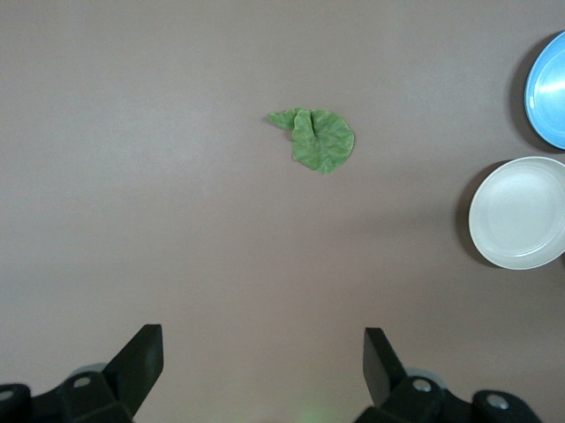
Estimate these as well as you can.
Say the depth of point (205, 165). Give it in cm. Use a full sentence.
The depth of point (205, 165) is 59 cm.
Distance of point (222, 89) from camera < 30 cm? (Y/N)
N.
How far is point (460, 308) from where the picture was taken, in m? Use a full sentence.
In camera coordinates, point (460, 308) has a depth of 0.64 m.
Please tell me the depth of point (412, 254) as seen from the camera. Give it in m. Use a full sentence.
From the lens, point (412, 254) is about 0.62 m away.
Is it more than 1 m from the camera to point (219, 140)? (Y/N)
N.
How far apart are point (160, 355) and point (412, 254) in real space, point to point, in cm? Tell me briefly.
Straight-line distance, point (160, 355) to point (412, 254): 55 cm.
